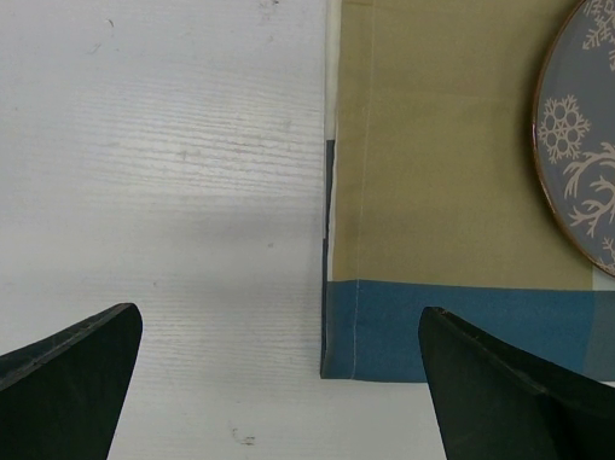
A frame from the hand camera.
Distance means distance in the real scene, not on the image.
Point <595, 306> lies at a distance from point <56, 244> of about 34.7 centimetres.
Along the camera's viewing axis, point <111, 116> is 27.7 centimetres out.
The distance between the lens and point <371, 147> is 29.3 centimetres.
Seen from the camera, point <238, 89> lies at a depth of 28.5 centimetres.
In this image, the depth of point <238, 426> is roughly 29.8 centimetres.
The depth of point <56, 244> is 27.7 centimetres.
